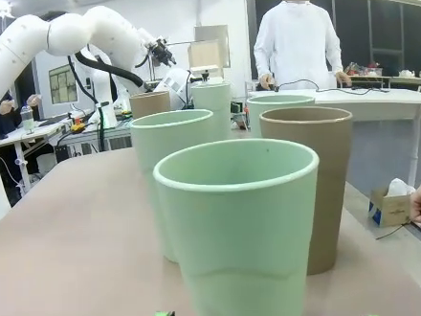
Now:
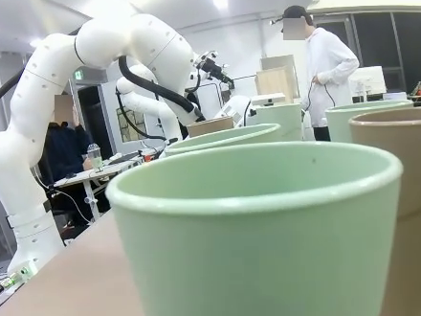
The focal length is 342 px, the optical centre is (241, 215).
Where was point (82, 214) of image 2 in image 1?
[12, 176]
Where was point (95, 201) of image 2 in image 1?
[25, 163]
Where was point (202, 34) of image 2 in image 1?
[139, 0]
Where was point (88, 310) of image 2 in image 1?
[53, 253]
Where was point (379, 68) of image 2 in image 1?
hidden
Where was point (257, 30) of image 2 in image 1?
out of view
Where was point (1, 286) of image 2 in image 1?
out of view
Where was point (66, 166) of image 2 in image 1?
out of view
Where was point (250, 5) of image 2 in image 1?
out of view
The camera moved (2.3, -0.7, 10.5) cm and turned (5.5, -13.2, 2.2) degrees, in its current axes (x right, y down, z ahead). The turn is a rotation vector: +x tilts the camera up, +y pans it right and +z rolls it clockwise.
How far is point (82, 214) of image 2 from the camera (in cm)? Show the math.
Match in image 1: (12, 176)
Lens distortion: too large to triangulate
Depth by eye: about 262.2 cm
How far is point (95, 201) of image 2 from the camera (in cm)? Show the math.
Match in image 1: (25, 163)
Lens distortion: too large to triangulate
Depth by eye: about 239.1 cm
